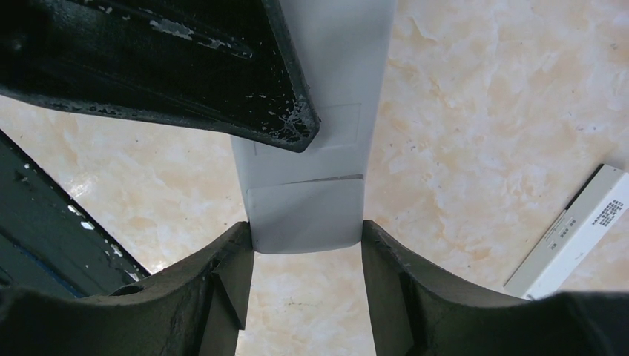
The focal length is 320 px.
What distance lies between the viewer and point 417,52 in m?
0.242

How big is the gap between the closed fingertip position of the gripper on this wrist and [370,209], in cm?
15.1

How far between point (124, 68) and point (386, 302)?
0.093 m

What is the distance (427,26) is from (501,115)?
0.098 metres

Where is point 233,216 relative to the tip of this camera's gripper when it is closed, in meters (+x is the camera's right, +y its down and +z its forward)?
(-0.068, 0.012, 0.134)

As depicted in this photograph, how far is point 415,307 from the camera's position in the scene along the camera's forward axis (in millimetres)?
70

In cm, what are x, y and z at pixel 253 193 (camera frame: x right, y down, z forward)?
(-2.3, 0.5, 12.3)

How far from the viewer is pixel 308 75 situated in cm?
9.5

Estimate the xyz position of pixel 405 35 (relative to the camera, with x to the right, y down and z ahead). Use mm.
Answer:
(67, -107, 237)

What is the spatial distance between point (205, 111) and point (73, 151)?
23.1 centimetres

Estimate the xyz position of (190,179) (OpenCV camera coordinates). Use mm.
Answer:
(-103, 0, 267)

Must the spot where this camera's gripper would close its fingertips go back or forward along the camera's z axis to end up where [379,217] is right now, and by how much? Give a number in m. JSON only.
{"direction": "forward", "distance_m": 0.144}

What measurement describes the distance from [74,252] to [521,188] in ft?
1.339

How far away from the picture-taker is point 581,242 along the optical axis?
29.0cm

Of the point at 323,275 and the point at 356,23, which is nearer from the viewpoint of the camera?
the point at 356,23

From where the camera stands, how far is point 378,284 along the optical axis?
10.8cm

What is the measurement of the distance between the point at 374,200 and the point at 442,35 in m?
0.141

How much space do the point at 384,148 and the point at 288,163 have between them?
16.9 centimetres

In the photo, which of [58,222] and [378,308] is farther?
[58,222]

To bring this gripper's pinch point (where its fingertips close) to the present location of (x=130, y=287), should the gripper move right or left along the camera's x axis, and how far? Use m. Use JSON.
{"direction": "left", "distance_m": 0.037}

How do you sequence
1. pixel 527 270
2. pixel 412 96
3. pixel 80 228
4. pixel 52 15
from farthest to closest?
pixel 527 270, pixel 80 228, pixel 412 96, pixel 52 15

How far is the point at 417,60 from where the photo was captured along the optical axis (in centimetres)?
24.4

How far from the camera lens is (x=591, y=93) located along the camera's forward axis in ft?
0.865

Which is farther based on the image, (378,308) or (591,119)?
(591,119)

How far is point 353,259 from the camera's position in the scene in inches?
12.17

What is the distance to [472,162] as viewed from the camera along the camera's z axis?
0.279m

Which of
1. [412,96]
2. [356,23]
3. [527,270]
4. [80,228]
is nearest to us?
[356,23]
